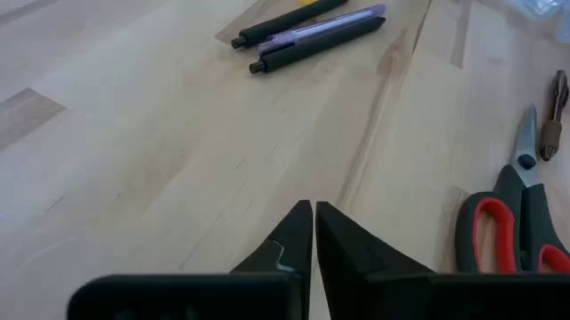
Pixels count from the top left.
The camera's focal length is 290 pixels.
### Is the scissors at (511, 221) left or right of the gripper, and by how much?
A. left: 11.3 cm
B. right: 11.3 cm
B.

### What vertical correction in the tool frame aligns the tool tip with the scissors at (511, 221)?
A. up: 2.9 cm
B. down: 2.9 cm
B.

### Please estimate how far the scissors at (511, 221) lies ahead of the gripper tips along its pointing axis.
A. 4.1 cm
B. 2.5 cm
A.

